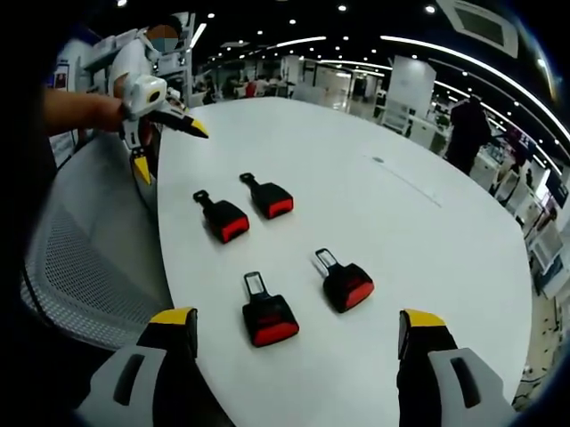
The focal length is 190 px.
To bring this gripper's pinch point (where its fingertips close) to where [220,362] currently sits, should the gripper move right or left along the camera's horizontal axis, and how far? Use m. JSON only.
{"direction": "left", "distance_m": 0.080}

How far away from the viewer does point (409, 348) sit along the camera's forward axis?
6.0 centimetres

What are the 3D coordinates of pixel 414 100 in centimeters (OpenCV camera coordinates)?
(294.8, -287.3, 309.3)

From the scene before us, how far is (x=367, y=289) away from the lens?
0.676 ft

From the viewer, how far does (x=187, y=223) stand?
0.298 metres

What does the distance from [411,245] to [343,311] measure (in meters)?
0.193

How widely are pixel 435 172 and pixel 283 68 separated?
5422 millimetres

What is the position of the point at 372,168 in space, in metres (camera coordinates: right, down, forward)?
(0.242, -0.153, 0.507)

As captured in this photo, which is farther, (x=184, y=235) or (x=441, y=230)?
(x=441, y=230)

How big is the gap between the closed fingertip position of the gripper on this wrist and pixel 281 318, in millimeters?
63

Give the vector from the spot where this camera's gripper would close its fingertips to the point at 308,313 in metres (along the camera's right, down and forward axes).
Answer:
(0.017, 0.050, 0.081)

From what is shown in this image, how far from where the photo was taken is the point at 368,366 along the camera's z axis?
15.6cm

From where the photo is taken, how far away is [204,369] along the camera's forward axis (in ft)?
0.465

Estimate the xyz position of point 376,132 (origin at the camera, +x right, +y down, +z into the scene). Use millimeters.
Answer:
(465, -482, 875)

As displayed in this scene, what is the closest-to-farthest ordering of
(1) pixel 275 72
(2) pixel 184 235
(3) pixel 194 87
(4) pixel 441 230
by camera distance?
(2) pixel 184 235 < (4) pixel 441 230 < (3) pixel 194 87 < (1) pixel 275 72

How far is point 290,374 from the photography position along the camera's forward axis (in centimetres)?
15.0

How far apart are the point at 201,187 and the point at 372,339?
1.376 feet

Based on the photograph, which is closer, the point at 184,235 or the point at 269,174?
the point at 184,235

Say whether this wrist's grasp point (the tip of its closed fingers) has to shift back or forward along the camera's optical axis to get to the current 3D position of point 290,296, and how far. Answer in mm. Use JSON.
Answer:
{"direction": "forward", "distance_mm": 96}

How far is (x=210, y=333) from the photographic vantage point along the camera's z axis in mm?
176

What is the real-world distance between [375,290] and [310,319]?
0.101m

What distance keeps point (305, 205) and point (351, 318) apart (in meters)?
0.219

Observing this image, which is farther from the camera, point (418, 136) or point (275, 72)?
point (275, 72)

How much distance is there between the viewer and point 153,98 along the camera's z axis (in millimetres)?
207

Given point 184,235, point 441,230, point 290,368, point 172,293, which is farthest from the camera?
point 441,230

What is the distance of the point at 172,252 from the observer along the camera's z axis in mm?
251

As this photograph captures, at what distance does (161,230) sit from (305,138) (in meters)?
0.570
